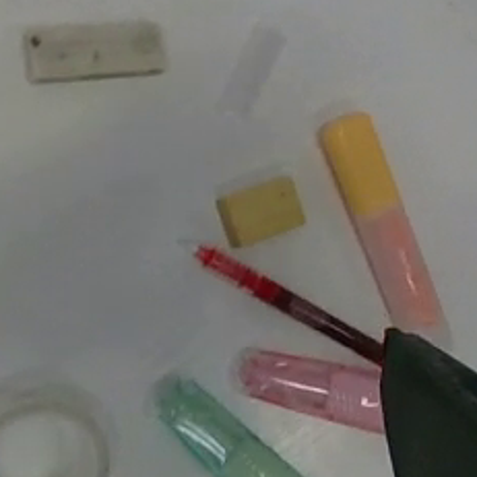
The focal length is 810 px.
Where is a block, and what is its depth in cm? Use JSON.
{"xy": [261, 211], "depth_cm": 33.7}
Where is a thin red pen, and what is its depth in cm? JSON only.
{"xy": [219, 263], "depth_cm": 33.5}
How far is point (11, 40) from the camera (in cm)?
31.4
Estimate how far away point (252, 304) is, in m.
0.35
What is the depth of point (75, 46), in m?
0.31
